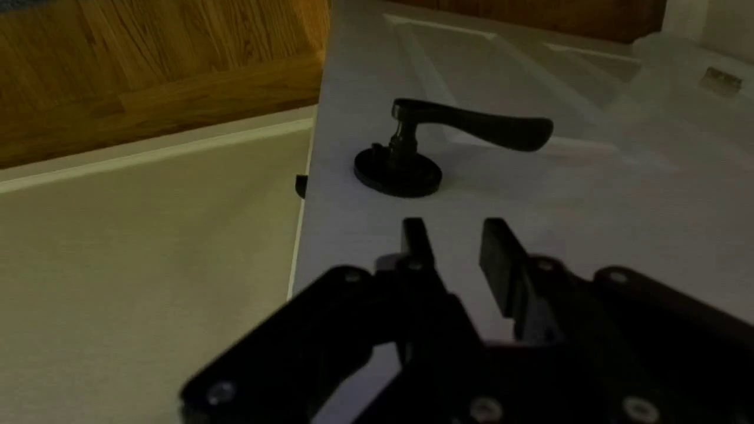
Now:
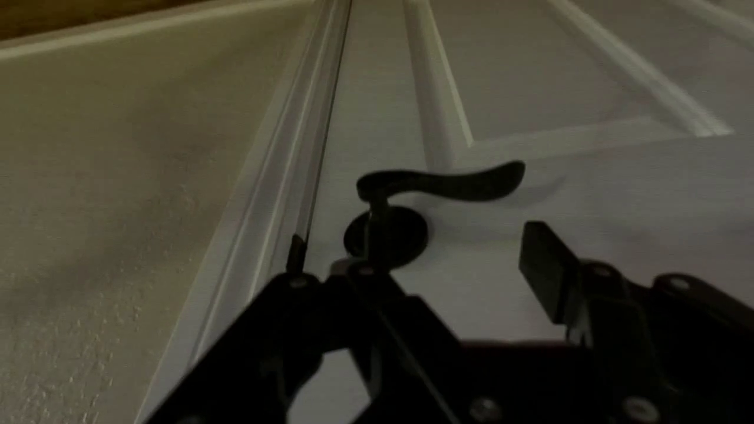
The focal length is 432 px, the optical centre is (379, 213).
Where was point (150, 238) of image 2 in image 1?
hidden
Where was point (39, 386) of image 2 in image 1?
out of view
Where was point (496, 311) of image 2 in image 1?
out of view
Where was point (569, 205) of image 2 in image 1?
hidden
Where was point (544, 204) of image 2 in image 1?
hidden
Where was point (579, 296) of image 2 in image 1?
on the gripper
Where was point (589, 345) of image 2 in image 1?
on the gripper
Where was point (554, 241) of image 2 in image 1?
on the gripper
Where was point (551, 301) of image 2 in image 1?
on the gripper
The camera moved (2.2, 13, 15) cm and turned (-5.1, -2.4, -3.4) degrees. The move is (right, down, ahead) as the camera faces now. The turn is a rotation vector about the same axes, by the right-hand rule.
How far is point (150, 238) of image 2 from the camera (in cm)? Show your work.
Same point in image 1: hidden, so can't triangulate
Estimated depth ≈ 36.4 cm
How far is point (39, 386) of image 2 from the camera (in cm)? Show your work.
Same point in image 1: out of view, so can't triangulate
Estimated depth ≈ 27.4 cm
